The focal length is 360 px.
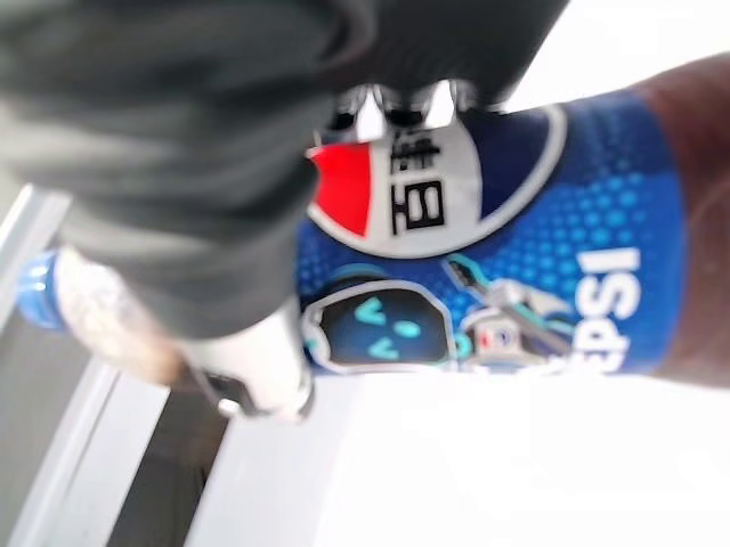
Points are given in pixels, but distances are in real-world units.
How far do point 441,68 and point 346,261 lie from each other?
0.04m

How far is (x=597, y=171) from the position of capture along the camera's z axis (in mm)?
60

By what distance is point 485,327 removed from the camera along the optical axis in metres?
0.07

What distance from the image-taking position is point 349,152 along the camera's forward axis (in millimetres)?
76

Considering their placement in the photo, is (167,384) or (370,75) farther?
(167,384)

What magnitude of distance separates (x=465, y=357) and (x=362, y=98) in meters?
0.07

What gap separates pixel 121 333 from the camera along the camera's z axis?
8.3 centimetres

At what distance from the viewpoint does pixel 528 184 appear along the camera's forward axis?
64 millimetres

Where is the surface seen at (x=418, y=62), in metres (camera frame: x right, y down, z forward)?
(0.012, -0.040, 0.062)

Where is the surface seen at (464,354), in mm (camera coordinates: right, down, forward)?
(23, 13, 71)

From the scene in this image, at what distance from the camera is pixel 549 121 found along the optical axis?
0.07 meters

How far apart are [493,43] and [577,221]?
0.03 m

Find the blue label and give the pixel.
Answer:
[503, 274]

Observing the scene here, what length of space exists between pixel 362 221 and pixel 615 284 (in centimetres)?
4.5

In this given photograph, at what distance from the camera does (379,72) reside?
0.06m

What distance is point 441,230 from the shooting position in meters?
0.07
